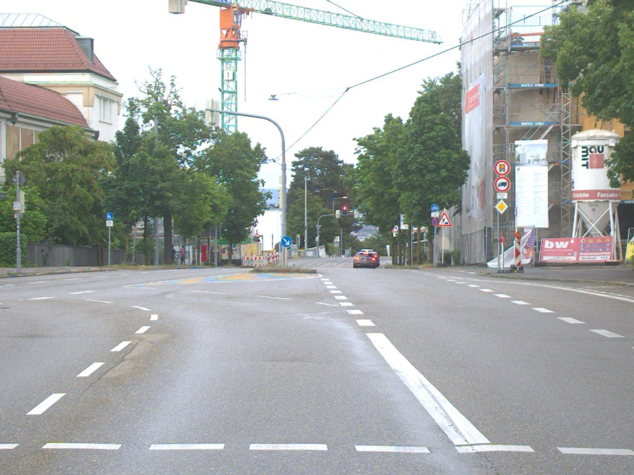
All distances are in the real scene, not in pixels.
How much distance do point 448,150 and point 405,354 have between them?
59.5 meters

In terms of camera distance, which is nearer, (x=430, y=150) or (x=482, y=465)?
(x=482, y=465)

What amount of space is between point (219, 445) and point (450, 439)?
1.69 m

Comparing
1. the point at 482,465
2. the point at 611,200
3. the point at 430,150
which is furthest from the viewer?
the point at 430,150

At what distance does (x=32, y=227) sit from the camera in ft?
221

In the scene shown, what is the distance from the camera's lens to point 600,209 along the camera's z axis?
71092 millimetres

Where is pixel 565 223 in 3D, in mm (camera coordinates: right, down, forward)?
(13037, -748, 76525)

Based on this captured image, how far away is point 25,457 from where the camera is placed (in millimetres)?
9420

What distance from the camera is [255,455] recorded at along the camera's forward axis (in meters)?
9.56

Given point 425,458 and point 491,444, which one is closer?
point 425,458

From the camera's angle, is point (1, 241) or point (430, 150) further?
point (430, 150)

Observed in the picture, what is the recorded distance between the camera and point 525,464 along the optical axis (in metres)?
9.39

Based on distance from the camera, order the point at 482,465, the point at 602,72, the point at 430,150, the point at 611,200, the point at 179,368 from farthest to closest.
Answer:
1. the point at 430,150
2. the point at 611,200
3. the point at 602,72
4. the point at 179,368
5. the point at 482,465

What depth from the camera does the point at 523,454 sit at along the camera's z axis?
32.1ft

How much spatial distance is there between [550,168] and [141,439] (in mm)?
63179

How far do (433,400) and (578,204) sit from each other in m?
64.9

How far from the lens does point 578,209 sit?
251ft

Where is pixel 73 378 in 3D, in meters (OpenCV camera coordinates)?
(-2.41, 1.39, 14.32)

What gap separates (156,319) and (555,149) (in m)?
50.7

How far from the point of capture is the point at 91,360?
1634cm

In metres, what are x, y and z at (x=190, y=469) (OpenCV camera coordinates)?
(-0.79, 1.45, 9.11)

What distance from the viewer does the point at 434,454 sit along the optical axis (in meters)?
9.75

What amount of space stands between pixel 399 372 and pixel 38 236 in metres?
51.8
